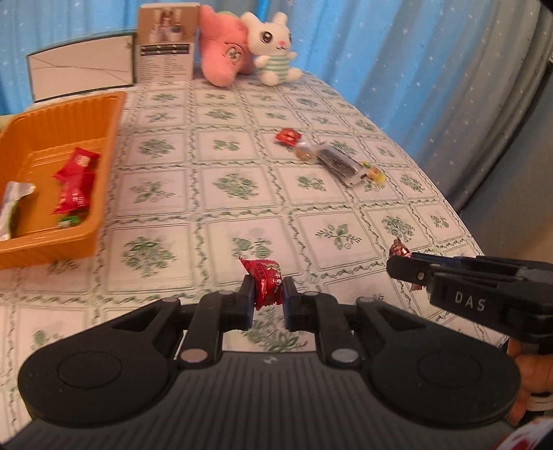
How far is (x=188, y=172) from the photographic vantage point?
1.019 ft

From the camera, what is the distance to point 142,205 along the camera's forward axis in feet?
0.856

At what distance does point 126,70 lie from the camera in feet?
1.400

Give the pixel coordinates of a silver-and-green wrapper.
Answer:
[12, 208]

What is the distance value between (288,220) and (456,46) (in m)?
1.038

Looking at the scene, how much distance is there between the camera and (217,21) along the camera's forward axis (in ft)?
1.461

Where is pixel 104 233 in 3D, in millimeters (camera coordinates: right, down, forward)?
(-171, 15, 228)

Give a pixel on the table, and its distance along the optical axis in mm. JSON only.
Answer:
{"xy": [241, 137], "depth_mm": 380}

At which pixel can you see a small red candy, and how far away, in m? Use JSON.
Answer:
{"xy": [287, 136], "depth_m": 0.389}

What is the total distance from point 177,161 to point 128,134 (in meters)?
0.112

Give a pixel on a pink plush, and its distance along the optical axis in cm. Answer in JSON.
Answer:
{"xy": [225, 58], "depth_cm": 48.5}

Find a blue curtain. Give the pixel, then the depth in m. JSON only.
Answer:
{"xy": [397, 51], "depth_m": 0.685}

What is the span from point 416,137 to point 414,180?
0.781 meters

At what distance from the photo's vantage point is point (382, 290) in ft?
0.816

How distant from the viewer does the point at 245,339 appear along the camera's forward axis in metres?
0.194

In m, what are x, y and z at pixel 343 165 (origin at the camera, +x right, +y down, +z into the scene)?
(0.105, -0.076, 0.354)

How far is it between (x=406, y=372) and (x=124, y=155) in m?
0.373

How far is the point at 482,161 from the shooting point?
0.918m

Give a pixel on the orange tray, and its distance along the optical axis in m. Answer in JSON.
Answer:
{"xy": [114, 113], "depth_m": 0.262}

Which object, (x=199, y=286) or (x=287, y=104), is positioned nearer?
(x=199, y=286)

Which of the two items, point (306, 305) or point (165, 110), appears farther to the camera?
point (165, 110)

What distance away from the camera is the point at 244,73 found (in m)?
0.590

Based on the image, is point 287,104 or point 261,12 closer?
point 287,104
